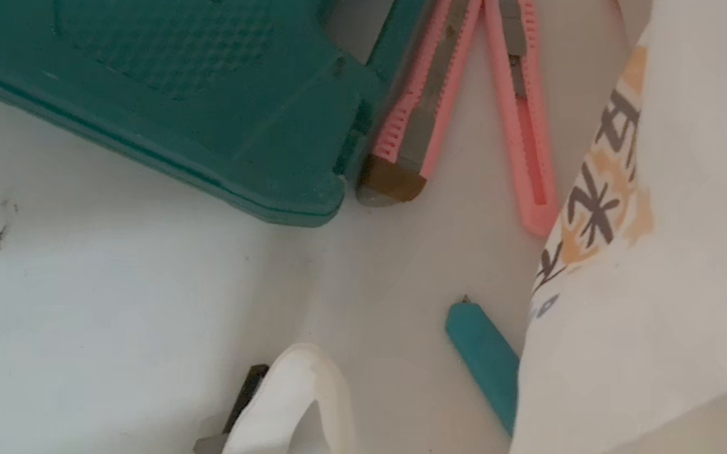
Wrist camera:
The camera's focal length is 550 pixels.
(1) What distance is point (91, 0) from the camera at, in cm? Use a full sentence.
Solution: The estimated depth of point (91, 0) from the camera is 24.9 cm.
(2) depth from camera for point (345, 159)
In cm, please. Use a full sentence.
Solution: Relative to the camera, point (345, 159) sits at a depth of 26.0 cm.
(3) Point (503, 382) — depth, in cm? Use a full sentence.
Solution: Measured from the camera, point (503, 382) is 28.6 cm away.
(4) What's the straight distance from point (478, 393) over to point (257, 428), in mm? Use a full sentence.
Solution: Measured in 3D, the distance from point (478, 393) to point (257, 428) is 113 mm.
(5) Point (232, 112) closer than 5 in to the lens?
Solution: No.
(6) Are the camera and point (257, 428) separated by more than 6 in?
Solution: Yes.
